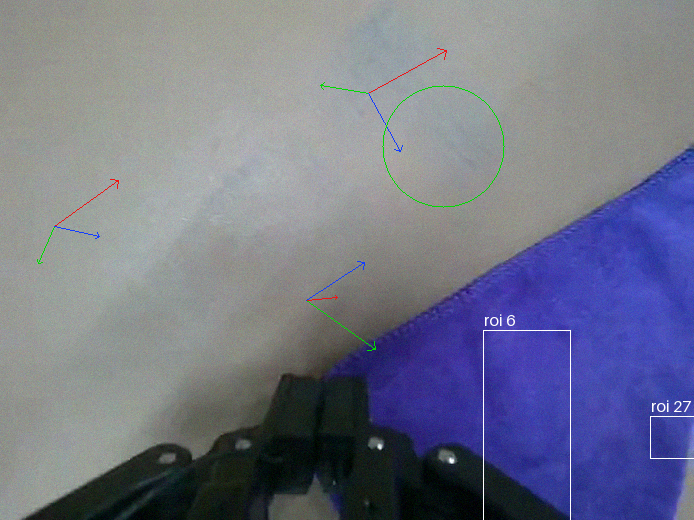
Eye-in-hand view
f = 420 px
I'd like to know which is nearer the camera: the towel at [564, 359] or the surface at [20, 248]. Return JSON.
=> {"value": "surface at [20, 248]"}
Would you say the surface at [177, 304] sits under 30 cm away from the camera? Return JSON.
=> {"value": true}
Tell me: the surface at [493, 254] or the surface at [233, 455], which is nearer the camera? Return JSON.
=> {"value": "surface at [233, 455]"}
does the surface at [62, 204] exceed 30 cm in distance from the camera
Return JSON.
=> {"value": false}
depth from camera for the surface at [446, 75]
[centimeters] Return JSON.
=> {"value_cm": 19.2}
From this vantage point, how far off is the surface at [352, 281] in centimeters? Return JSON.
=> {"value_cm": 18.4}
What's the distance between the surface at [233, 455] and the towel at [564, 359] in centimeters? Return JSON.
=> {"value_cm": 16.5}
